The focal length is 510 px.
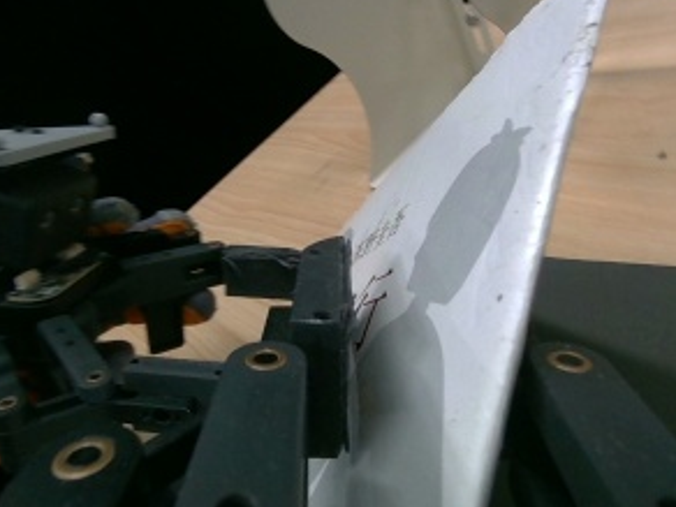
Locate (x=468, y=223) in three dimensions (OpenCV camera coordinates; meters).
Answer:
(0.024, -0.006, 0.093)

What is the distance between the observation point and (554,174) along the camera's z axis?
3.03 inches

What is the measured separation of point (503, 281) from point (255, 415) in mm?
40

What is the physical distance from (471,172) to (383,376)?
0.047 m

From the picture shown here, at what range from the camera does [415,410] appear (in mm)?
80

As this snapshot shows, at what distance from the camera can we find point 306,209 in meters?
0.393

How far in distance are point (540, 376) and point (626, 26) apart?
1.222 ft

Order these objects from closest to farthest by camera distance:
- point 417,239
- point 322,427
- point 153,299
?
point 322,427 < point 417,239 < point 153,299

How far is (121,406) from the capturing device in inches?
5.64

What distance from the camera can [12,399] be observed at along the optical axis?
142 millimetres

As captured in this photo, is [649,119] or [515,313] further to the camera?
[649,119]

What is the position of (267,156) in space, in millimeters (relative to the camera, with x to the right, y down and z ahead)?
(-73, -101, 521)

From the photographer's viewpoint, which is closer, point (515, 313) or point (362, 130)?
point (515, 313)

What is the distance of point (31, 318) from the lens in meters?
0.175

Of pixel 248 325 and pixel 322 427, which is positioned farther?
pixel 248 325

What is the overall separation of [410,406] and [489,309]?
21 mm

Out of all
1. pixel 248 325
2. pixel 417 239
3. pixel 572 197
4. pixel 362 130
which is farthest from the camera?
pixel 362 130

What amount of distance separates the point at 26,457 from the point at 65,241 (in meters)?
0.098

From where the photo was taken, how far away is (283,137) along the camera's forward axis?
1.757 feet

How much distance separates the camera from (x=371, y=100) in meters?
0.342

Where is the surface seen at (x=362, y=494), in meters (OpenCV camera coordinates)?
(0.004, 0.039, 0.082)

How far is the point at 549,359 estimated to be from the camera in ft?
0.240

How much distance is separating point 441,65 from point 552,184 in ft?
1.049
